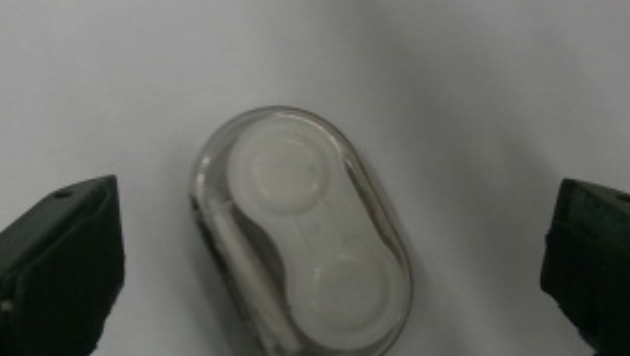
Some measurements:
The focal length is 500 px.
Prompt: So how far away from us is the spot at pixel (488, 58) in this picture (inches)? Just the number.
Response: 5.6

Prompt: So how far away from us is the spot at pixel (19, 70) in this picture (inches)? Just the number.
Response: 5.0

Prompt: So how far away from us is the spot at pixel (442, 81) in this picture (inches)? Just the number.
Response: 5.5

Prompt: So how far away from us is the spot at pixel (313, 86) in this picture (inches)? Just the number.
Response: 5.3

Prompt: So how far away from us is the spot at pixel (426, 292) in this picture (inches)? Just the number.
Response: 5.2

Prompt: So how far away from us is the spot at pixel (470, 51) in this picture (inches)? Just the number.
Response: 5.6

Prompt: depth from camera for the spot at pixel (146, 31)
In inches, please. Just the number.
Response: 5.2

